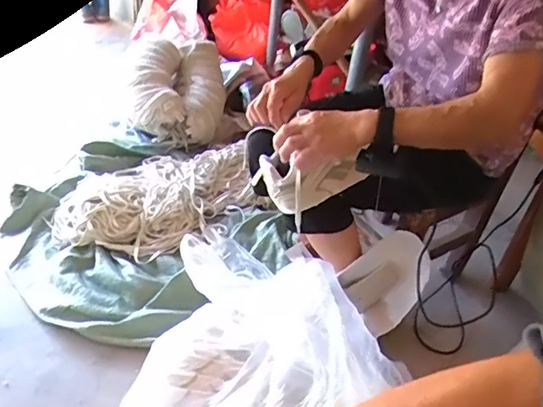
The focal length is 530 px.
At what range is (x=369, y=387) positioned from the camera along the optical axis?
678 millimetres

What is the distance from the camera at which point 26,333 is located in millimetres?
976

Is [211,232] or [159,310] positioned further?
[159,310]

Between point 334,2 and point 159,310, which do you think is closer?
point 159,310

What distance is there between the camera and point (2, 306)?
1.023m

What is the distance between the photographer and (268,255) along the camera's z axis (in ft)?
3.513

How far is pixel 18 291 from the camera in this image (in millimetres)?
1039

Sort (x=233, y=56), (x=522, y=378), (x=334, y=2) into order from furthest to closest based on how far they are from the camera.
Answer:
1. (x=233, y=56)
2. (x=334, y=2)
3. (x=522, y=378)

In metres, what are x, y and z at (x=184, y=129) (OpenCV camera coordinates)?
(-0.224, -0.192, 1.360)

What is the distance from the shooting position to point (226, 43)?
1.767m

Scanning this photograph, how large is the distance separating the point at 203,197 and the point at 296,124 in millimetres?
516

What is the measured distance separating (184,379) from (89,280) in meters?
0.360

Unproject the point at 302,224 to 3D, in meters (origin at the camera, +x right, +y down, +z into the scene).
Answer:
(0.048, 0.032, 0.817)

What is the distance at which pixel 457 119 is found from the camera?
674mm

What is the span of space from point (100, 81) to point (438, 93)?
120.0 centimetres

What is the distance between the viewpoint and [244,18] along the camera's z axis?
1.739 metres

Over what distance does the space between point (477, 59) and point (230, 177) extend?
0.682 metres

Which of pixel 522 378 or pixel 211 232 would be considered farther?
pixel 211 232

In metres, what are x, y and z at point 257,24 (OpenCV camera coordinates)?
(-0.045, -0.581, 1.708)

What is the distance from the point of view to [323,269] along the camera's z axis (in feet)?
2.626

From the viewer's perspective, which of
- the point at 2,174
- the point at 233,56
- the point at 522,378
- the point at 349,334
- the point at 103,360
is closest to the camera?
the point at 522,378

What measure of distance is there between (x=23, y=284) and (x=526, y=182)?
0.963m

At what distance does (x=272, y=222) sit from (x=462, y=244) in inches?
14.64
